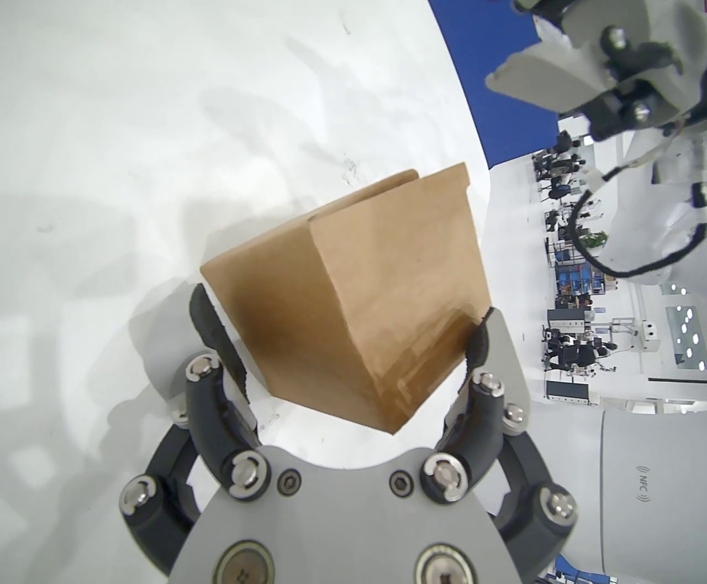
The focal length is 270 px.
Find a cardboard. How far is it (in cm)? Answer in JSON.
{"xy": [354, 307], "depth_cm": 8.4}
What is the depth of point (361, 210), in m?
0.085
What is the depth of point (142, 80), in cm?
10.9
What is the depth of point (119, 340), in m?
0.100
